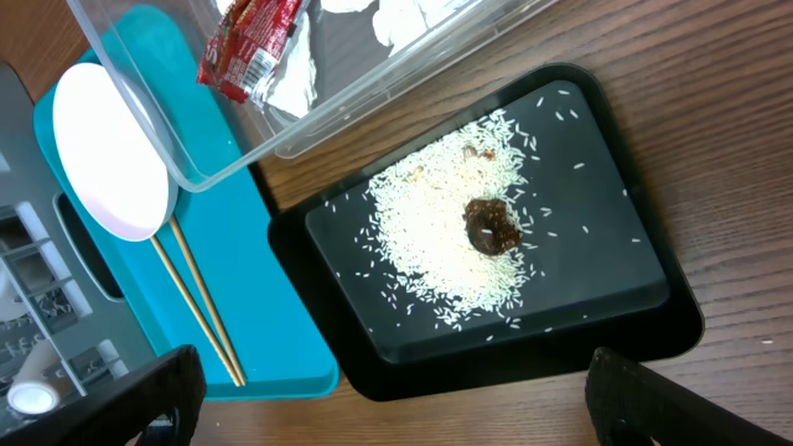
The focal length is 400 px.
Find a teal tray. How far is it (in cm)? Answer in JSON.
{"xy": [290, 366], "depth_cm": 45.0}
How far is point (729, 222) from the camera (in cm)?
23.6
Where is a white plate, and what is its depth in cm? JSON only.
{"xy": [125, 186], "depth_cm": 45.2}
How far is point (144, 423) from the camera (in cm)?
7.4
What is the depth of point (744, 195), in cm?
22.9
